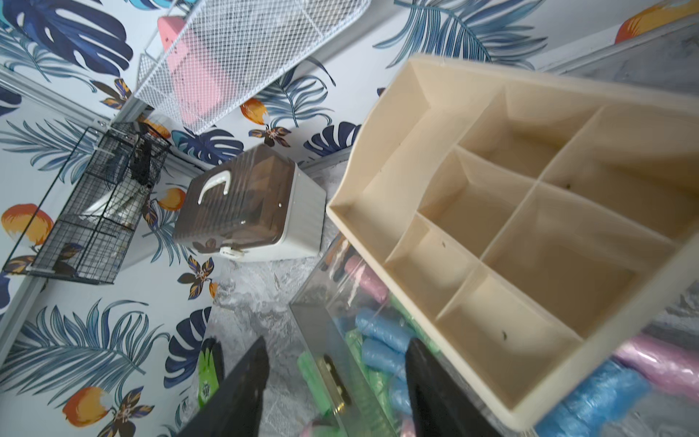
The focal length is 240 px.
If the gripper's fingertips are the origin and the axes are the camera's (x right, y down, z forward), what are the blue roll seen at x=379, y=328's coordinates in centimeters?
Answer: (6.7, 12.6, 30.8)
